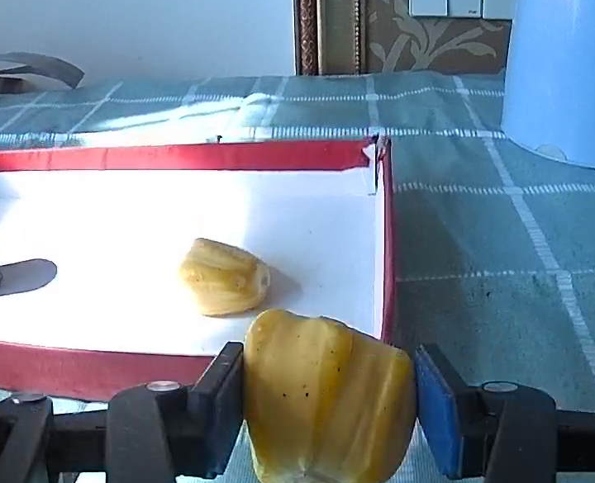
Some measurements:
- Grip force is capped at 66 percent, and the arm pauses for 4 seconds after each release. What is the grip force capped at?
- The grip force is capped at 66 percent.
- Can you tell how far the yellow fruit at pixel 329,404 is from the camera? Round it.
- About 0.12 m
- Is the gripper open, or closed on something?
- Closed on a yellow object
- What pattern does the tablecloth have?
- It has white lines crossing in a checked pattern.
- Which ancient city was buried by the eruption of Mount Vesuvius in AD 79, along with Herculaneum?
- Pompeii was buried by that eruption along with Herculaneum.
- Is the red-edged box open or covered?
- Open at the top
